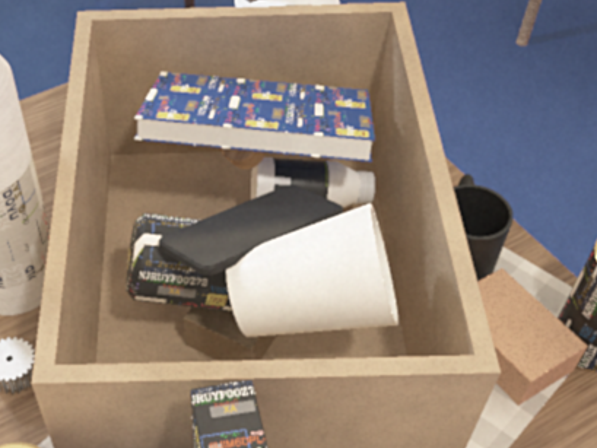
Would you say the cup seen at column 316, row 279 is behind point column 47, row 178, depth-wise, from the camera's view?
Nope

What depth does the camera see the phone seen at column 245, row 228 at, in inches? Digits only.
26.5

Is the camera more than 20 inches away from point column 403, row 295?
Yep

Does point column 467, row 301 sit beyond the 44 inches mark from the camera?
Nope

